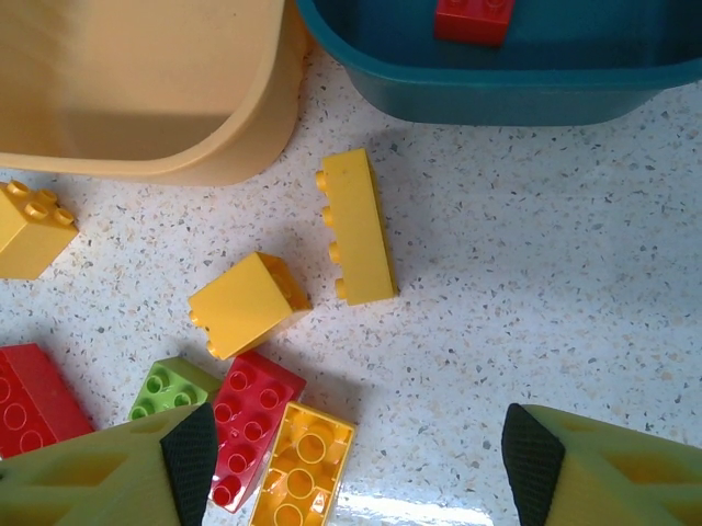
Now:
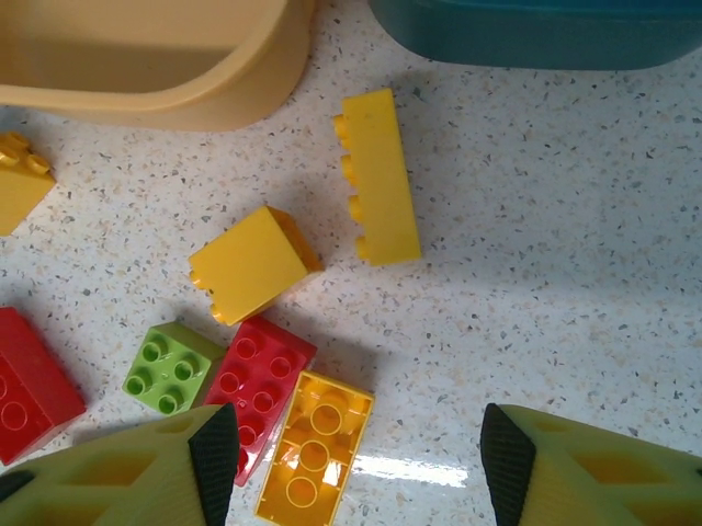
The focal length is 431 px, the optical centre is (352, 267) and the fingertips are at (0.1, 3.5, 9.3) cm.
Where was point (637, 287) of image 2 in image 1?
[604, 323]
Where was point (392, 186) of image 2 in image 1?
[366, 233]
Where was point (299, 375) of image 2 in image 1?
[286, 406]
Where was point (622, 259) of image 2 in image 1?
[588, 296]
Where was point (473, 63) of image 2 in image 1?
[442, 122]
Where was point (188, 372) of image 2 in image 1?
[186, 402]
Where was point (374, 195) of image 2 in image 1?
[350, 241]
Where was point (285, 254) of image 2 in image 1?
[272, 295]
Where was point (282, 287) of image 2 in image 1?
[270, 324]
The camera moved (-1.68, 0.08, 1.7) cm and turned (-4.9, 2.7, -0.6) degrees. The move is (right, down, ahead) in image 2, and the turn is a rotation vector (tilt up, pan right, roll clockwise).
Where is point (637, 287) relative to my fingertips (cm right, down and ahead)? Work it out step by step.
Same point in image 1: (604, 323)
Lens distortion: small
Without the rotation = (604, 323) rotated by (4.9, -2.7, 0.6) degrees = (575, 287)
Parallax in x = 575 - 637 = -62 px
Pixels from centre = 575 - 352 = 223 px
Depth = (focal length × move right - pixels from centre × move ahead) / parallax = (431 × (-1.68) - 223 × 1.7) / (-62) = (-724.08 - 379.1) / (-62) = -1103.18 / (-62) = 17.8 cm
Right of the camera ≈ 12.0 cm
Down from the camera ≈ 0.8 cm
From the fingertips = (right, down, depth) - fingertips = (12.0, 0.8, 17.8) - (0.1, 3.5, 9.3) = (11.9, -2.7, 8.5) cm
Between the fingers? no
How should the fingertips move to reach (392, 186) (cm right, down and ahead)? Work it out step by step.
Same point in image 1: (366, 233)
Lens distortion: small
Without the rotation = (366, 233) rotated by (4.9, -2.7, 0.6) degrees = (346, 196)
Parallax in x = 346 - 392 = -46 px
Pixels from centre = 346 - 352 = -6 px
Depth = (focal length × move right - pixels from centre × move ahead) / parallax = (431 × (-1.68) - (-6) × 1.7) / (-46) = (-724.08 - (-10.2)) / (-46) = -713.88 / (-46) = 15.5 cm
Right of the camera = (x - centre x) × depth / focal length = (392 - 352) × 15.5 / 431 = 1.4 cm
Down from the camera = (y - centre y) × depth / focal length = (186 - 267) × 15.5 / 431 = -2.9 cm
From the fingertips = (right, down, depth) - fingertips = (1.4, -2.9, 15.5) - (0.1, 3.5, 9.3) = (1.3, -6.4, 6.2) cm
Between the fingers? no
